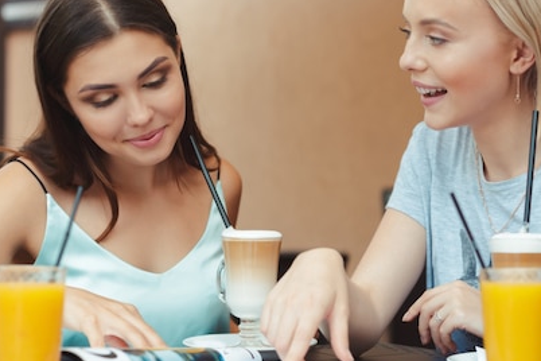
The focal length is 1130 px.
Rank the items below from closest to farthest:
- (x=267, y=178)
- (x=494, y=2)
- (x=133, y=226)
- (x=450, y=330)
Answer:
(x=450, y=330), (x=494, y=2), (x=133, y=226), (x=267, y=178)

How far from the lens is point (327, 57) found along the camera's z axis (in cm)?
550

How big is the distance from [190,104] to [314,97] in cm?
333

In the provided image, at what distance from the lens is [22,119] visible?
7200 mm

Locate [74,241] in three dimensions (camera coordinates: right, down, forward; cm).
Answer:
(-36, 11, 208)

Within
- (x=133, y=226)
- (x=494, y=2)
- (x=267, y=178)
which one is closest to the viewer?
(x=494, y=2)

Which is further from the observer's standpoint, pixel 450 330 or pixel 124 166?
pixel 124 166

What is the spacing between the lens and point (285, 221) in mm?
5596

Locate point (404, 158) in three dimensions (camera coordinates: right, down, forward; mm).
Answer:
(252, -42, 2121)

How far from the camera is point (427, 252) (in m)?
2.04

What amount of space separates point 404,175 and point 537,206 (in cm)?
30

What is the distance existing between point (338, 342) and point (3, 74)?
5.34 metres

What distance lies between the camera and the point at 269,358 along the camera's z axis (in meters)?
1.45

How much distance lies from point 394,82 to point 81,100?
3507 millimetres

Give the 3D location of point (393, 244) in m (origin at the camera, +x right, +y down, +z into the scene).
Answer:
(0.22, 0.11, 2.00)

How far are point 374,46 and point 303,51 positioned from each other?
383 millimetres

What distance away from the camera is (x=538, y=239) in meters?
1.30

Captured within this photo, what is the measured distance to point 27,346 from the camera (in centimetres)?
116

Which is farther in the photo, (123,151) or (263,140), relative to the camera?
(263,140)

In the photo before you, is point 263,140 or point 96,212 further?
point 263,140

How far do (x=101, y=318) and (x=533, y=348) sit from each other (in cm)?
62

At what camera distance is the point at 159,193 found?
7.25 feet

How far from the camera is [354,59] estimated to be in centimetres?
544
